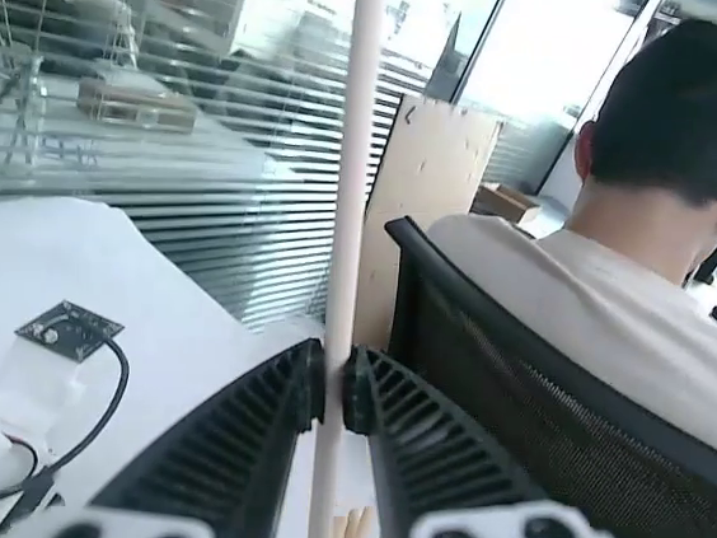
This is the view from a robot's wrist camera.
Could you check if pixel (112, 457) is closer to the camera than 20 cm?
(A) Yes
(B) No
B

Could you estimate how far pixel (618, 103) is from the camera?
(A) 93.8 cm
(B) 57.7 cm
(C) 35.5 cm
B

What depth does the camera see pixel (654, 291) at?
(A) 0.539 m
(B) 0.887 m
A

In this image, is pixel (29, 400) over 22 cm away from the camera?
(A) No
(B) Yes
B

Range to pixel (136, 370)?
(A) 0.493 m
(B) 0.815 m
A

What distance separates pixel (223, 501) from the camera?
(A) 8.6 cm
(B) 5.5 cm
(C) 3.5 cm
A

